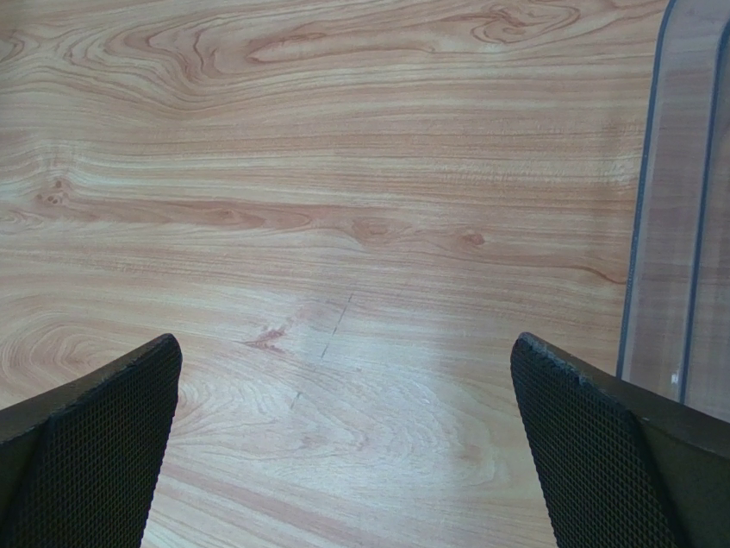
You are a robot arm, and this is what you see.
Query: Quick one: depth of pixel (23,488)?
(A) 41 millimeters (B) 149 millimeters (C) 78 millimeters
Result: C
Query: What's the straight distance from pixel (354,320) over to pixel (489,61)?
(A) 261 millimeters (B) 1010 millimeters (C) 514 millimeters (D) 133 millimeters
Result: D
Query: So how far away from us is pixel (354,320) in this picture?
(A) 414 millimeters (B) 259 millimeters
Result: B
